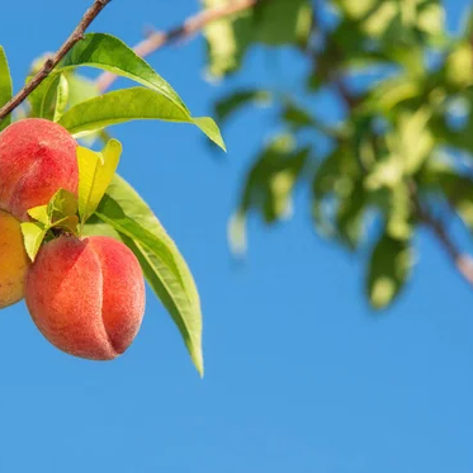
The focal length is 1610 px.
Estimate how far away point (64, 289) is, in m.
0.85
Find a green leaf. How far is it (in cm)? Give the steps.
Location: (157, 261)
Edges: (114, 178), (203, 370)
Span in the image = √((203 - 114)² + (370 - 178)²) = 212 px
True span ≈ 12.0 cm
Distance from the camera = focal length · true span / span in the image = 1610 · 12.0 / 212 = 91.1 cm
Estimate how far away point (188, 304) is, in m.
0.93
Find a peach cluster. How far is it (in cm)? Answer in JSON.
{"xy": [61, 268], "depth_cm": 84.6}
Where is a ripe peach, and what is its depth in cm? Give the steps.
Location: (86, 296)
Edges: (55, 240), (119, 354)
Span in the image = √((119 - 55)² + (354 - 240)²) = 131 px
True span ≈ 7.0 cm
Distance from the camera = focal length · true span / span in the image = 1610 · 7.0 / 131 = 86.0 cm
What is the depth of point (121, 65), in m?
0.82
